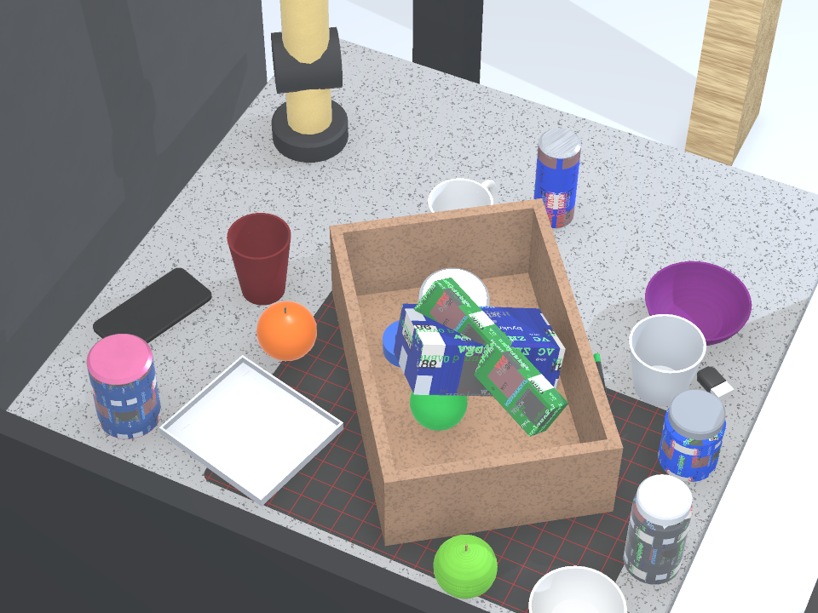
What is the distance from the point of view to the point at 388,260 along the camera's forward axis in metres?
2.184

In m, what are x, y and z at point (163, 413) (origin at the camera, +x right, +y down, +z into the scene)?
(-0.288, 0.125, 2.105)

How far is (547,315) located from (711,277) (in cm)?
21.7

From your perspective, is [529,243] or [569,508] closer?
[569,508]

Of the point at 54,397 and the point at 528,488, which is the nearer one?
the point at 528,488

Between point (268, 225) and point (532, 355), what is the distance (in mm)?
386

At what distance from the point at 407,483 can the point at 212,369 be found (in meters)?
0.357

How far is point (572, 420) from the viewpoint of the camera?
209.7 cm

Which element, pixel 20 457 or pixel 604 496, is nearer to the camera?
pixel 20 457

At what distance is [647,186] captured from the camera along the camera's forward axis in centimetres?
235.5

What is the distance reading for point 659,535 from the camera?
1.877 m

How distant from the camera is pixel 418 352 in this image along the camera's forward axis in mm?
1996

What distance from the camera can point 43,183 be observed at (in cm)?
218.3

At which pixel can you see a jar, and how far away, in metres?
(658, 529), 1.870 metres

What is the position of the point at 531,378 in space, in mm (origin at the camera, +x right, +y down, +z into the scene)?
(135, 80, 1984)

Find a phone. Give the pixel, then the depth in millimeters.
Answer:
(155,307), 2201 millimeters

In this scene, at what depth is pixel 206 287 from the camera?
223.4cm

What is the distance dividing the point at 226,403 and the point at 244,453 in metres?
0.076

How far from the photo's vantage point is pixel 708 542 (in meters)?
3.019
